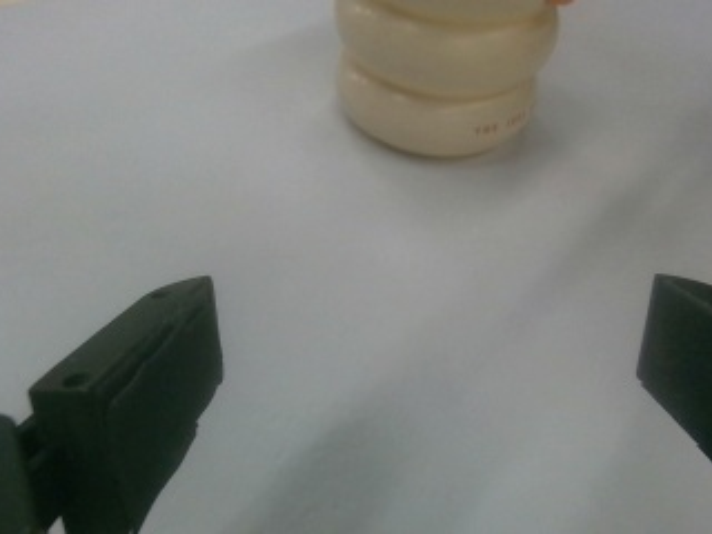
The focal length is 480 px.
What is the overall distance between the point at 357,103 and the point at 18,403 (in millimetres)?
174

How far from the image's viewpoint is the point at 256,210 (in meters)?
0.209

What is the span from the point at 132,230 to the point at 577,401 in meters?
0.179

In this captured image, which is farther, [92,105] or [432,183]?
[92,105]

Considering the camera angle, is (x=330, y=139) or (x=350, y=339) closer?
(x=350, y=339)

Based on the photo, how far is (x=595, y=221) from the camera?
212mm

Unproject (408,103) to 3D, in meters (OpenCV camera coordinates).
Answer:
(0.023, -0.072, 0.211)

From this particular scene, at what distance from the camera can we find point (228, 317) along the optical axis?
17.5cm

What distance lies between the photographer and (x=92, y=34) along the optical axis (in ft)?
0.971

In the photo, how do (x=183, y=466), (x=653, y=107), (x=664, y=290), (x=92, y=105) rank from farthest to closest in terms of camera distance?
(x=653, y=107) > (x=92, y=105) > (x=183, y=466) > (x=664, y=290)

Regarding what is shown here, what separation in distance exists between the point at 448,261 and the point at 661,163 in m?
0.140

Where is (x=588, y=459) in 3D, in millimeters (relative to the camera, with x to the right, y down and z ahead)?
(72, 60, 145)

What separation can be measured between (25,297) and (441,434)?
0.501 ft

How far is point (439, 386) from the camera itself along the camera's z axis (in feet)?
0.524

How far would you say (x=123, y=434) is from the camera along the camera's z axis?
2.55 inches

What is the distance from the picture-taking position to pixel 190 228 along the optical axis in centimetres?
20.1

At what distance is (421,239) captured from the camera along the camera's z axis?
0.661ft

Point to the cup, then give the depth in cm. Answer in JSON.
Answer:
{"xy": [448, 72], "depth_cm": 19.4}
